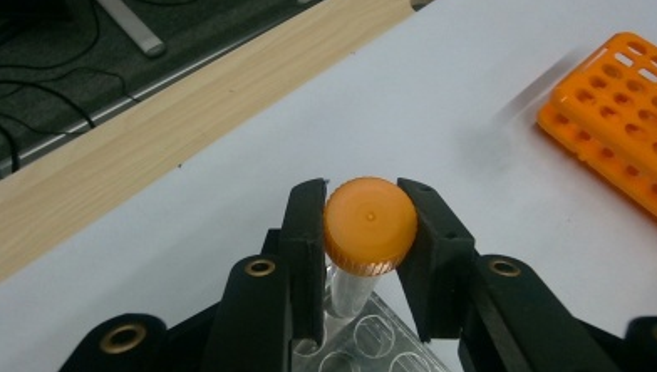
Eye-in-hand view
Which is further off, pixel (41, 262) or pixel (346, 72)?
Pixel (346, 72)
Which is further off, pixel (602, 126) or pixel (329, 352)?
Pixel (602, 126)
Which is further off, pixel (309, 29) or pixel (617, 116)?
Pixel (309, 29)
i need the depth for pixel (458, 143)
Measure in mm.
320 mm
